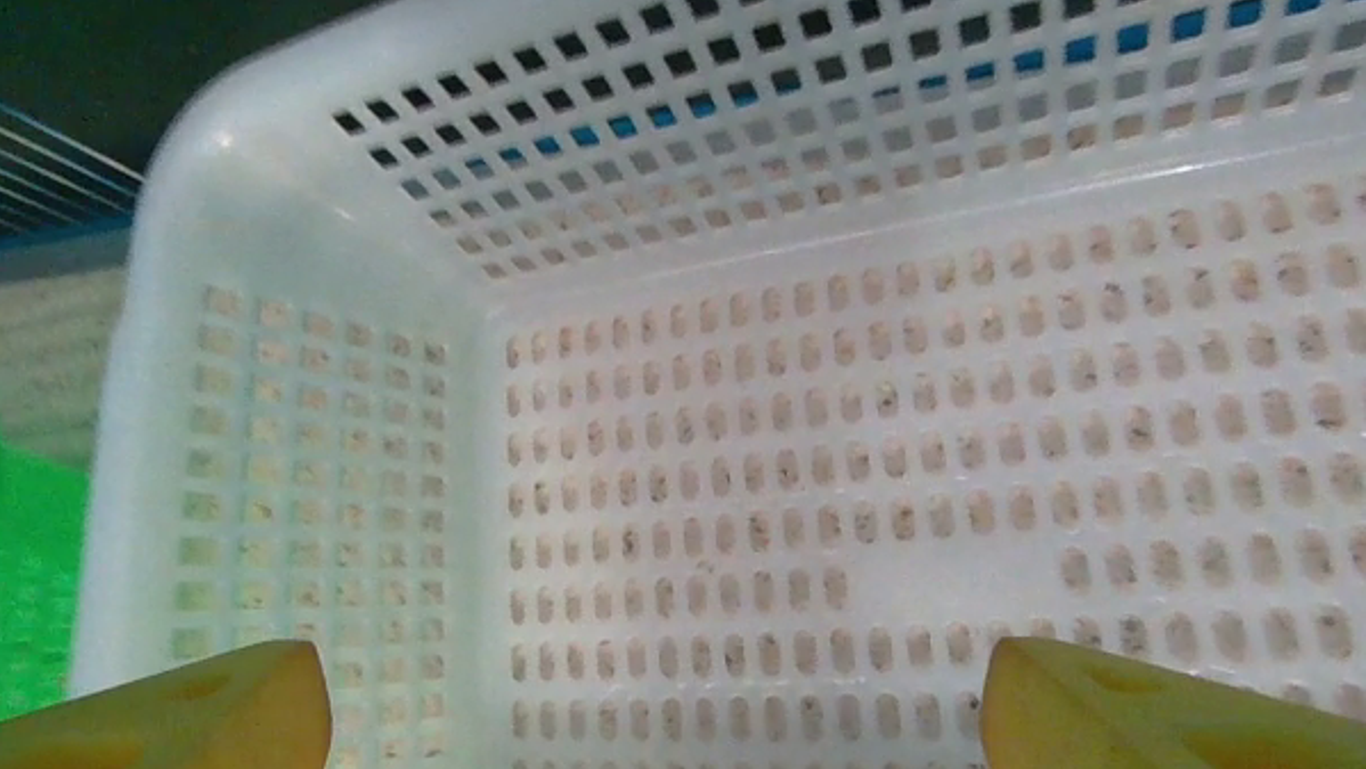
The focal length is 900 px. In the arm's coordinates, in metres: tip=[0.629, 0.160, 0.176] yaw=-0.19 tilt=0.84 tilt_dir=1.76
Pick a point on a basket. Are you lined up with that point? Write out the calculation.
Basket: at (160, 254)
Going straight down, the gripper lands at: (876, 657)
Error right in the picture ≈ -0.148 m
Error up in the picture ≈ 0.095 m
Picture right, in the arm's axes = (cos(yaw), sin(yaw)) = (cos(-0.19), sin(-0.19)) = (0.982, -0.189)
Picture up, in the arm's axes = (-sin(yaw), cos(yaw)) = (0.189, 0.982)
Move = error right · picture right + error up · picture up = -0.148 · (0.982, -0.189) + 0.095 · (0.189, 0.982) = (-0.127, 0.121) m
Target = tip + move = (0.629, 0.160) + (-0.127, 0.121) = (0.502, 0.281) m
Length of the move = √((-0.127)² + 0.121²) = 0.175 m
Lined up (within 0.02 m)? 0.175 ≥ 0.02, so no
